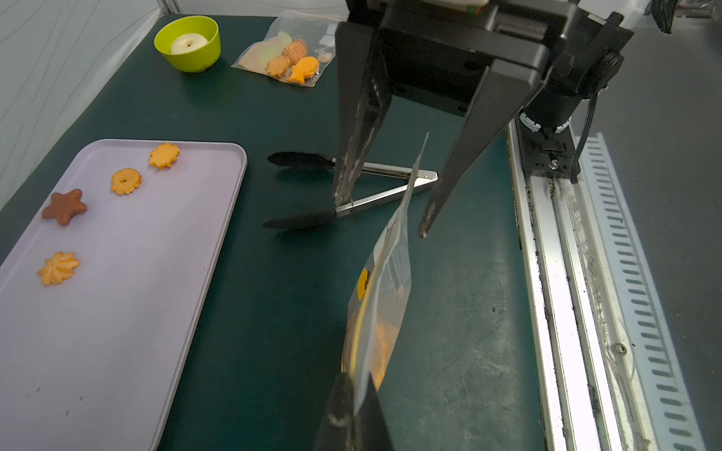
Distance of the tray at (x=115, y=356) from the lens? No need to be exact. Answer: 31 centimetres
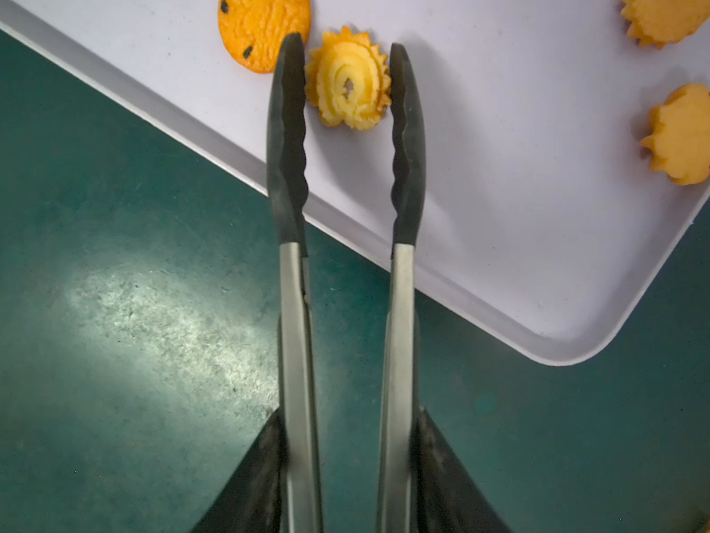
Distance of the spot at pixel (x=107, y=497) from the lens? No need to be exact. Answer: 17 centimetres
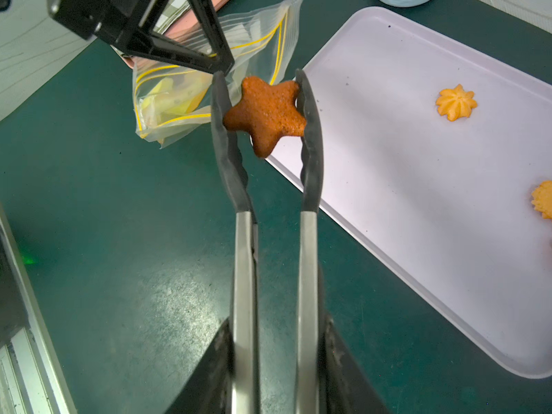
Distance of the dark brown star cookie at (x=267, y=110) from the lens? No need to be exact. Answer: 12 centimetres
